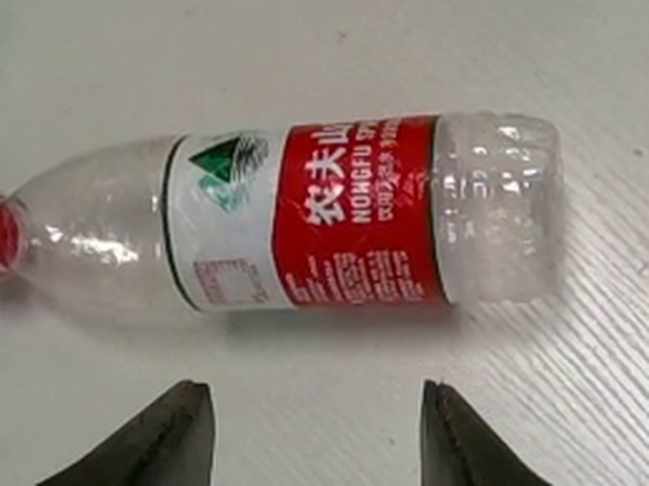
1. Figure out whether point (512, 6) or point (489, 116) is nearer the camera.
Point (489, 116)
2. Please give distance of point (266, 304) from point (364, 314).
4.2 cm
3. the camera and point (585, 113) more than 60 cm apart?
No
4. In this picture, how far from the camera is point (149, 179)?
33.2 cm
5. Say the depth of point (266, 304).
33.8 cm
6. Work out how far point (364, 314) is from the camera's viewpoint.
36.1 cm
